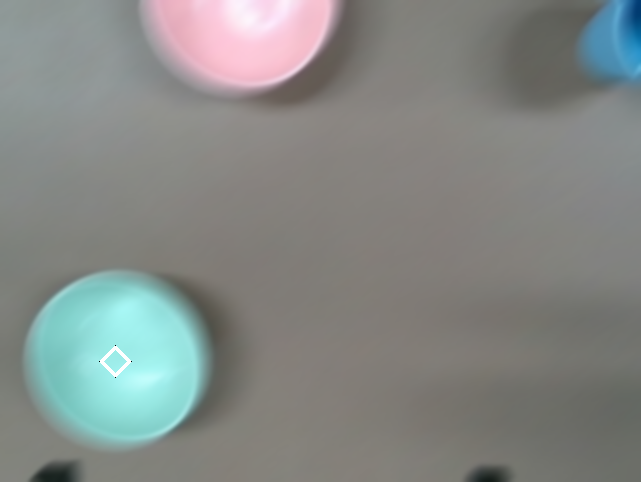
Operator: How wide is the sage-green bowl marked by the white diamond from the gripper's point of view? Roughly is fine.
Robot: 5 inches
